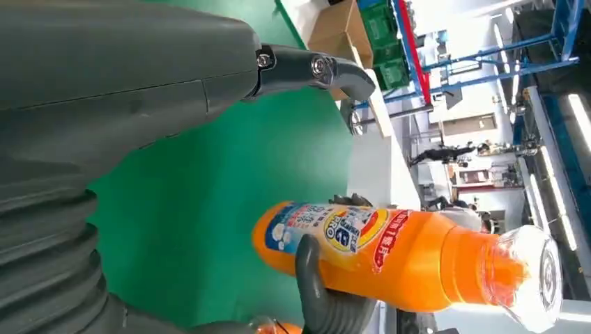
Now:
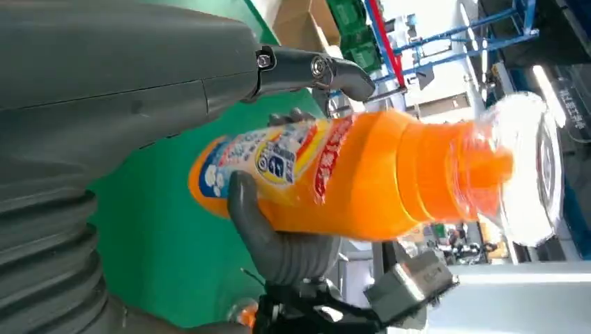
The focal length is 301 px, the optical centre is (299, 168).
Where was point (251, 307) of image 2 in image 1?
[266, 327]
